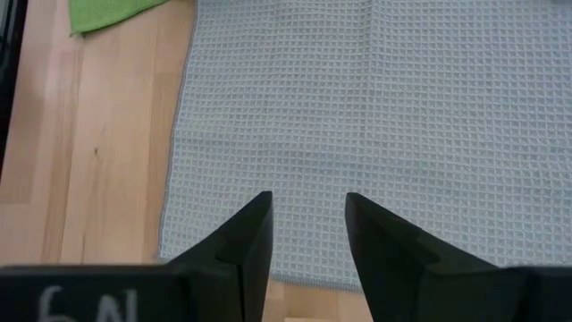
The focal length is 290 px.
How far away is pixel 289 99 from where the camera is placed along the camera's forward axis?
0.939 feet

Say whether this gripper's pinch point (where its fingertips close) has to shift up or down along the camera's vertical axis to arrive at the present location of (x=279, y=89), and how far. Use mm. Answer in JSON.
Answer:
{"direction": "up", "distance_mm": 91}

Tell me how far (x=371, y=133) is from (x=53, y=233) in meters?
0.342

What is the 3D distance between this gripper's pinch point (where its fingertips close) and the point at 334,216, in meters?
0.156

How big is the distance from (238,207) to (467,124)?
220mm

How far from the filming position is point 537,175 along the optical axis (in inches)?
9.35

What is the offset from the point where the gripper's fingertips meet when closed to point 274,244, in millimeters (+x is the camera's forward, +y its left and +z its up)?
(153, 20, -56)

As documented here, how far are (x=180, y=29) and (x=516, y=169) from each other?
358mm

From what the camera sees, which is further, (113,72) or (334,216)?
(113,72)

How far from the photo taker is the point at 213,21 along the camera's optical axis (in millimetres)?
318

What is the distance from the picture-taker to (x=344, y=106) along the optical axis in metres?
0.275

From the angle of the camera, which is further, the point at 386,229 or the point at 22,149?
the point at 22,149

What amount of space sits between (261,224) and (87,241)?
29.9 cm

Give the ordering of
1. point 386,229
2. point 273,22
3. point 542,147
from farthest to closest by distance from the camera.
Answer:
point 273,22
point 542,147
point 386,229

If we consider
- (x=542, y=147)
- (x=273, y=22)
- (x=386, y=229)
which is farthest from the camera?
(x=273, y=22)

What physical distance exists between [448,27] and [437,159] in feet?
0.425

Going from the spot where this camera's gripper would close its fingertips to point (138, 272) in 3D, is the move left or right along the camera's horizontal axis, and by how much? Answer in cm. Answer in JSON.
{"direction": "left", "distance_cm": 2.9}

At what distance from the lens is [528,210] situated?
23.4 centimetres

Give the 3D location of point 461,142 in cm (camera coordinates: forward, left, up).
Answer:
(25.2, -15.4, 1.7)

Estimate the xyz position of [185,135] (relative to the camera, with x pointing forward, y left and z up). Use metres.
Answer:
(0.298, 0.103, 0.027)

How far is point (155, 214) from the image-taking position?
287mm

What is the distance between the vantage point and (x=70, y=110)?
329 mm

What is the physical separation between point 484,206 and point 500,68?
0.412 feet

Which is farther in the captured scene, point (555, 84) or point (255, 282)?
point (555, 84)

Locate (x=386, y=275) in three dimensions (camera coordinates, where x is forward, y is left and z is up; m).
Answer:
(0.073, -0.025, -0.028)

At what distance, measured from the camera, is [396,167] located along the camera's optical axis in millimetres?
257

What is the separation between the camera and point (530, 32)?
26.0cm
